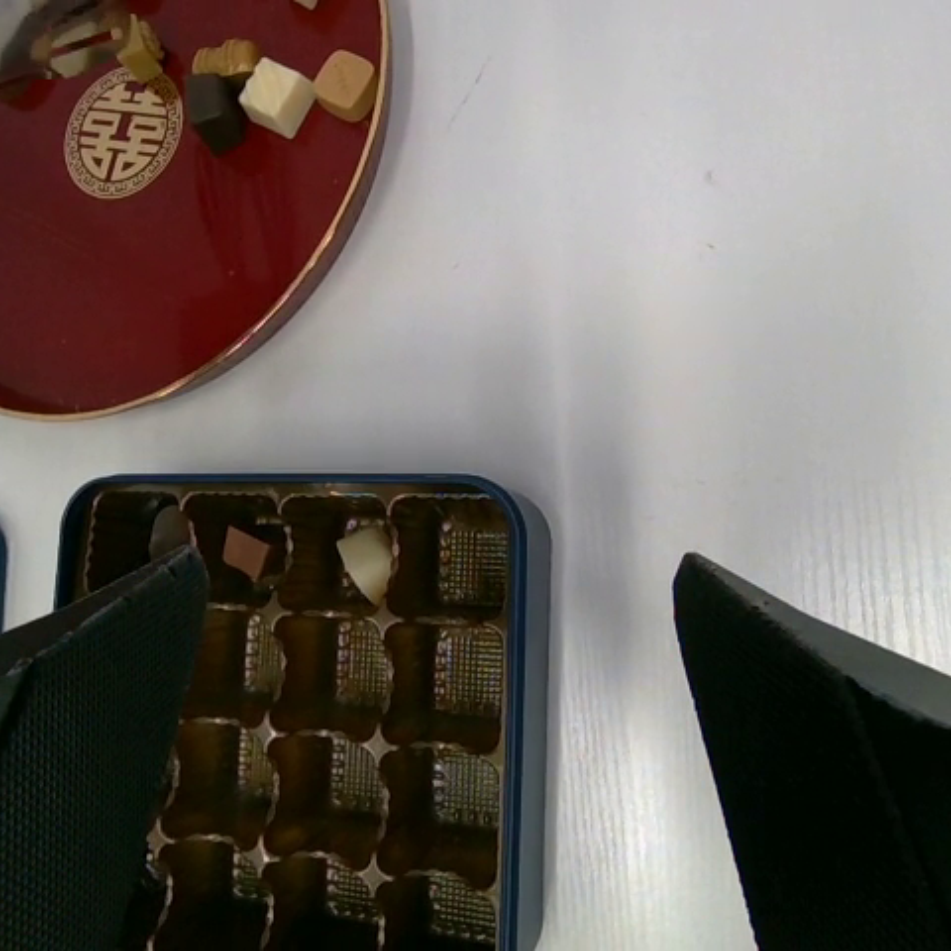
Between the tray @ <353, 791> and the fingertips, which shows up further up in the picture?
the fingertips
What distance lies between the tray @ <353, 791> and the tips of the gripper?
about 19.2 centimetres
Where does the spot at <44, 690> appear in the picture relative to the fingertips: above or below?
below
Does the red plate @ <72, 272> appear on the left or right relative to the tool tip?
left
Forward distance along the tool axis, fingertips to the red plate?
about 24.0 centimetres
